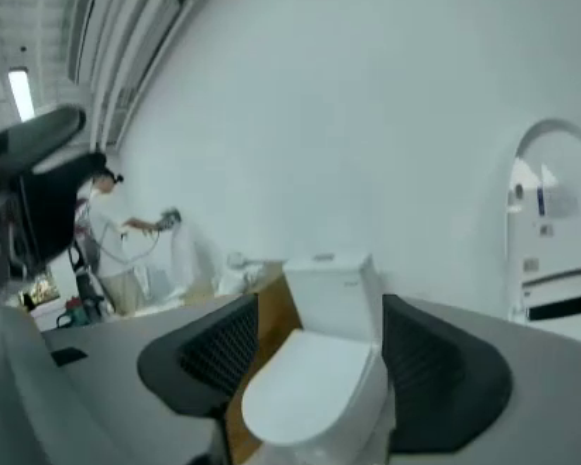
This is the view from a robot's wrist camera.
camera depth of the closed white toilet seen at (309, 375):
676 millimeters.
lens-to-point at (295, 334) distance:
899 millimeters.
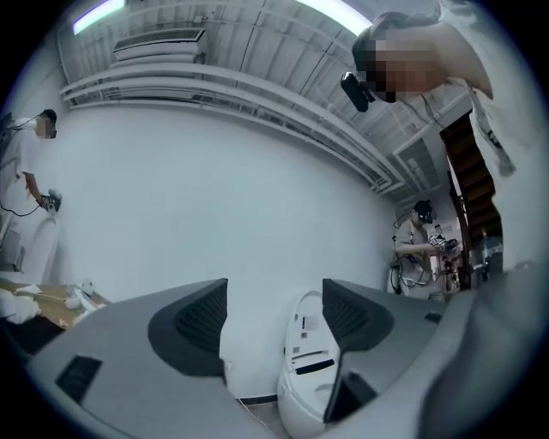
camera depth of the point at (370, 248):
1358 millimeters.
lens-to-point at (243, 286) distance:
750 millimeters.
